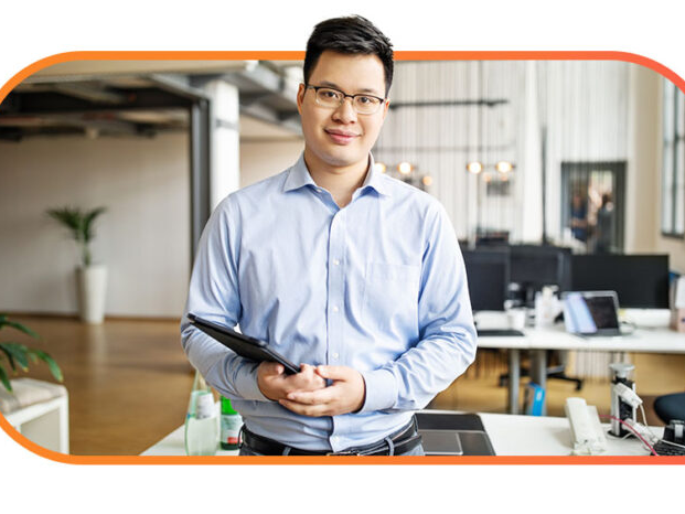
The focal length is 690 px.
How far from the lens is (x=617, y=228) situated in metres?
9.08

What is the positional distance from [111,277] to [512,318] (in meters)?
7.27

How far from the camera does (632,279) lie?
4.29 metres

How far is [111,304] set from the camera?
1010 cm

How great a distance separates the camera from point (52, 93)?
717 cm

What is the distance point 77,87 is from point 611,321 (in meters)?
4.95

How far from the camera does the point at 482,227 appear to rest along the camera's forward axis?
9388mm

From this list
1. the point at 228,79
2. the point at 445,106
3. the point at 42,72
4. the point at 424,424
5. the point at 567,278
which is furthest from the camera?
the point at 445,106

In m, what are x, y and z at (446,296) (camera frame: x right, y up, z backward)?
(0.23, -0.09, -1.51)

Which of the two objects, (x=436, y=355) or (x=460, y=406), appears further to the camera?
(x=460, y=406)

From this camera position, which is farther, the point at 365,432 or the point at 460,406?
the point at 460,406

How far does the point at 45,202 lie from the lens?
10.1m

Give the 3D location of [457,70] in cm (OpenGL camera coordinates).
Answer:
(151, 246, -908)

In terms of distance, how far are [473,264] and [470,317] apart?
2774 mm

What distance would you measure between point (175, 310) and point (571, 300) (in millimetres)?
6823

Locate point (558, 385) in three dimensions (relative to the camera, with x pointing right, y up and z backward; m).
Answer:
(1.78, -1.06, -5.69)

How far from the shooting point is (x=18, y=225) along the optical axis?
1032 centimetres

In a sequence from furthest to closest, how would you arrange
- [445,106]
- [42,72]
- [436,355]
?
[445,106], [42,72], [436,355]

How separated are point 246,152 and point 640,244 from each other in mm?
5389

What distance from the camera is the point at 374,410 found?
4.96ft

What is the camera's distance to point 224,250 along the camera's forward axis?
149 cm

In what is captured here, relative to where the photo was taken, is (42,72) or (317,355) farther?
(42,72)

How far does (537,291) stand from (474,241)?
3.19 metres
